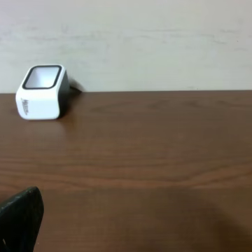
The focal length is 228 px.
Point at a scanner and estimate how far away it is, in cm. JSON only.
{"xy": [41, 92], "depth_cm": 45.6}
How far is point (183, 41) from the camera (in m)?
0.541
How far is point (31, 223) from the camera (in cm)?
8.3
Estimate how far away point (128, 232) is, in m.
0.259
